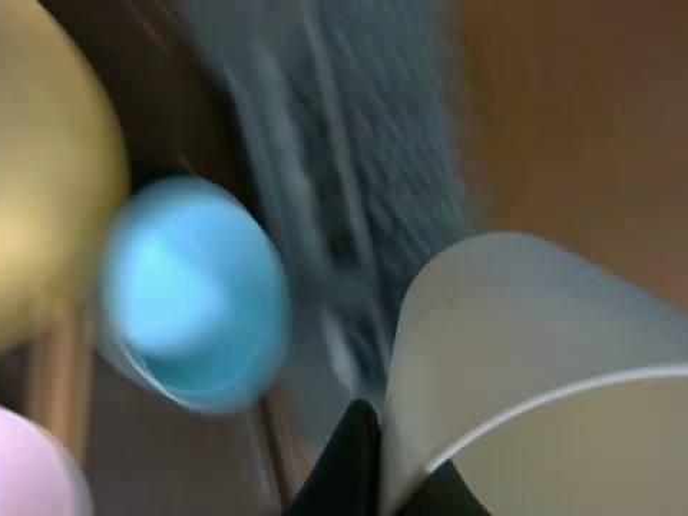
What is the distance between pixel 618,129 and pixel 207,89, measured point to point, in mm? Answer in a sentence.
Going straight from pixel 618,129 to pixel 207,89 covers 624 millimeters.
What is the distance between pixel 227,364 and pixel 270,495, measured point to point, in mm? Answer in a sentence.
Going straight from pixel 227,364 to pixel 270,495 covers 148 millimeters.
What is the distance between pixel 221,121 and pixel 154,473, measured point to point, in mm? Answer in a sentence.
Going straight from pixel 221,121 to pixel 154,473 covers 238 millimeters.
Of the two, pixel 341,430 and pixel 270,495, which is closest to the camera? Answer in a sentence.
Weighing pixel 341,430 against pixel 270,495 for camera distance, the nearer is pixel 341,430.
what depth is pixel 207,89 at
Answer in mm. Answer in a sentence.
The estimated depth of pixel 207,89 from the camera is 337 millimeters.
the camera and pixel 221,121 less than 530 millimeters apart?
Yes
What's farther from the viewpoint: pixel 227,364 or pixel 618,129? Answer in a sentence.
In this photo, of pixel 227,364 and pixel 618,129, the more distant one is pixel 618,129.
